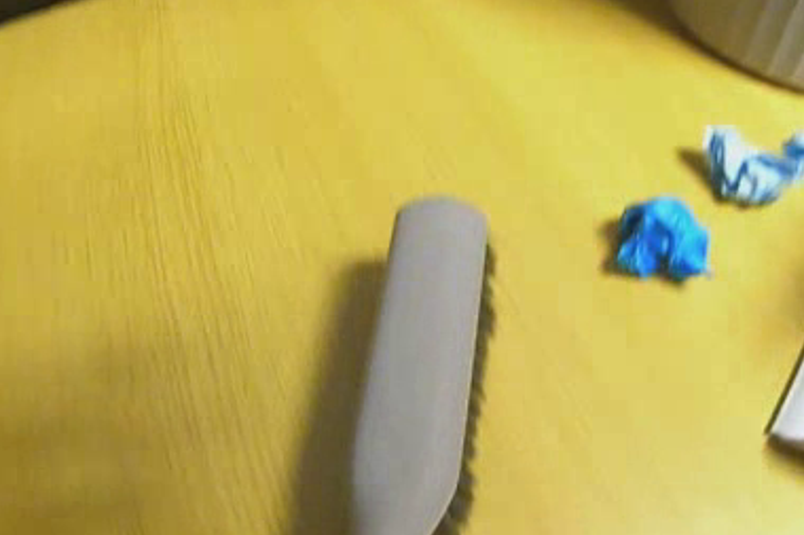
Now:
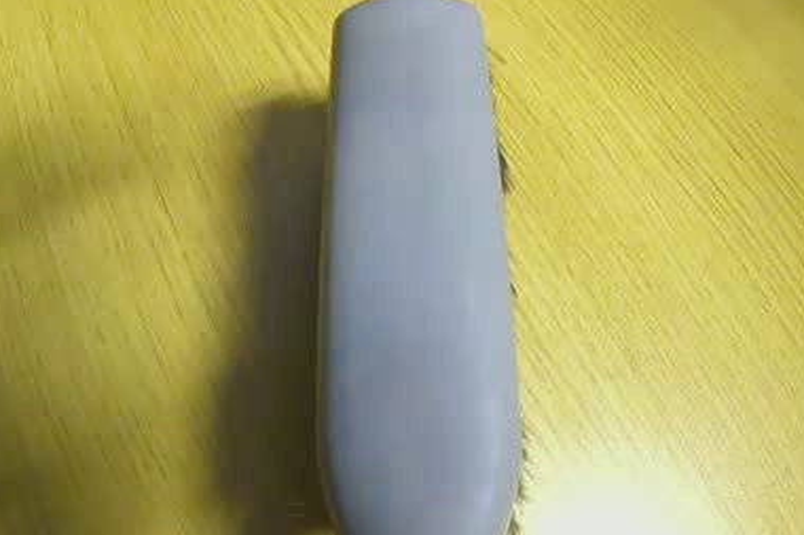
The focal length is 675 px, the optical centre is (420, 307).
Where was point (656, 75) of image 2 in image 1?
[695, 182]
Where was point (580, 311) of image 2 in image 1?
[620, 330]
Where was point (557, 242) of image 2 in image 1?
[609, 289]
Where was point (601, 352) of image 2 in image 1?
[632, 354]
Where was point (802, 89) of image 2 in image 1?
out of view
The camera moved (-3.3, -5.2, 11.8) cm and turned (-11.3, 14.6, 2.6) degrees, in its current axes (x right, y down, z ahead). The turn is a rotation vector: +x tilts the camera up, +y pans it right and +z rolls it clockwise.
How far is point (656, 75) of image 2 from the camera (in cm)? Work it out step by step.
Match in image 1: (695, 182)
Lens distortion: too large to triangulate
Estimated depth ≈ 23.7 cm
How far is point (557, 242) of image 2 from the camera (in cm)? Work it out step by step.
Match in image 1: (609, 289)
Lens distortion: too large to triangulate
Estimated depth ≈ 19.8 cm
